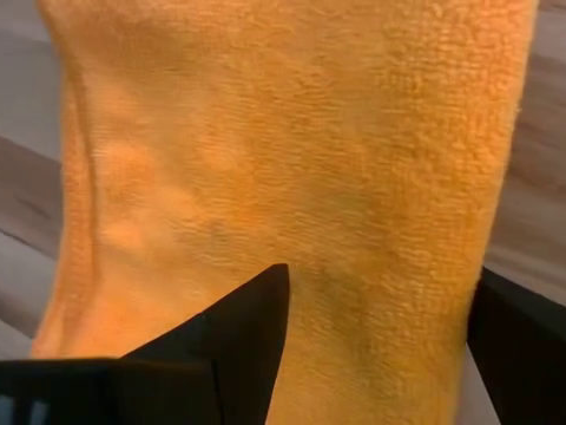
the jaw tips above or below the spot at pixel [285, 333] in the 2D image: Above
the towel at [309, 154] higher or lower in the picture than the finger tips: Higher
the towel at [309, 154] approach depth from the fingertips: 1.4 centimeters
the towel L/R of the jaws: Left
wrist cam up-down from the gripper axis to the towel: Up: 3.3 centimeters
